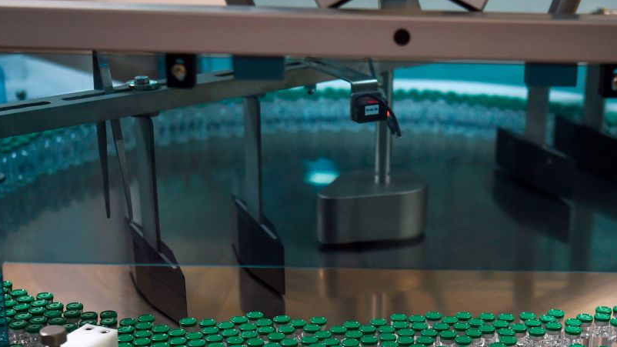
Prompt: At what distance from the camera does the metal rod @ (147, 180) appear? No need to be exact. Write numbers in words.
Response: five feet

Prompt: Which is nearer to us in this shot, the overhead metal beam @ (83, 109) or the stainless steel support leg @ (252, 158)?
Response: the overhead metal beam

